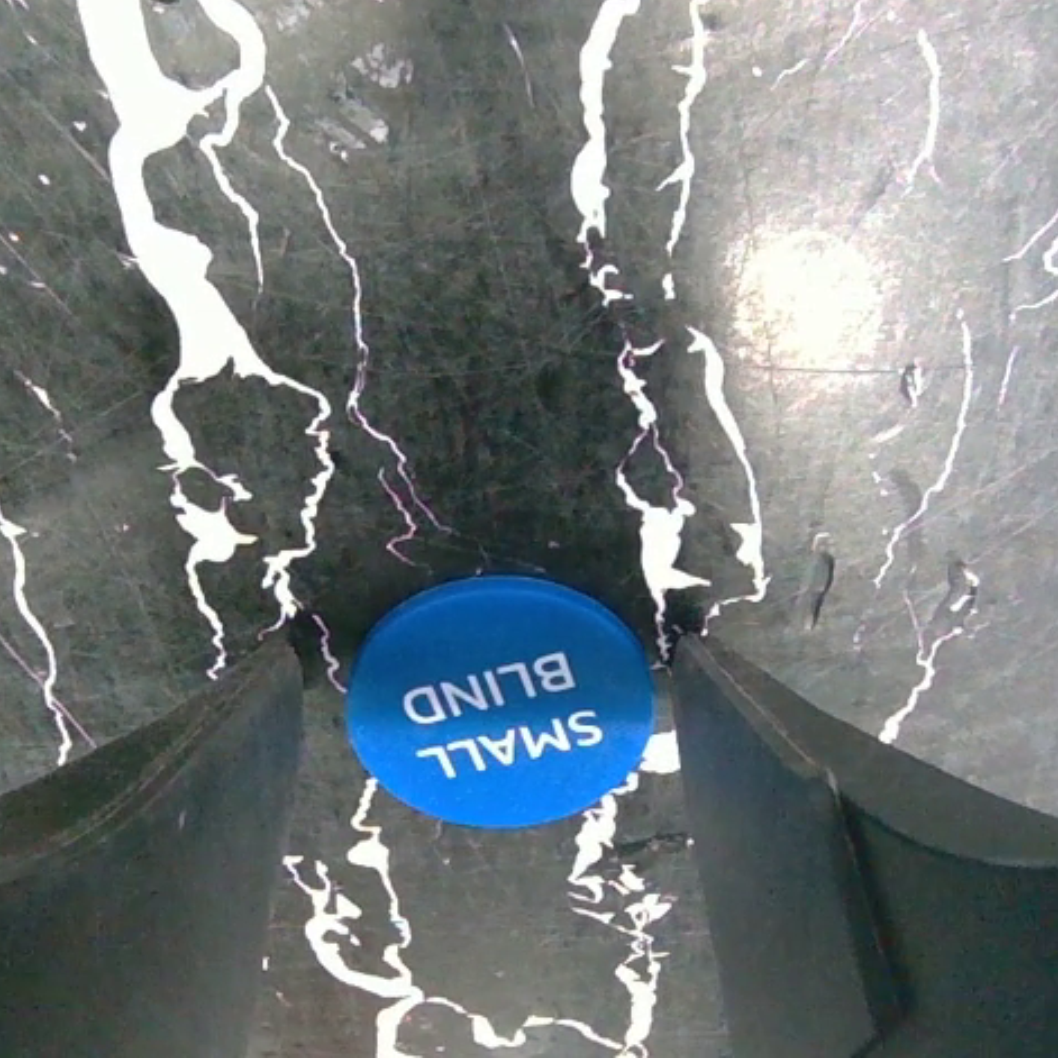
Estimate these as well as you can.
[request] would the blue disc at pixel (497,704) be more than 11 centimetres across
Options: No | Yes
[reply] No
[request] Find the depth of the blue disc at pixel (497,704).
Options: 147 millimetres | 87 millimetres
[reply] 147 millimetres
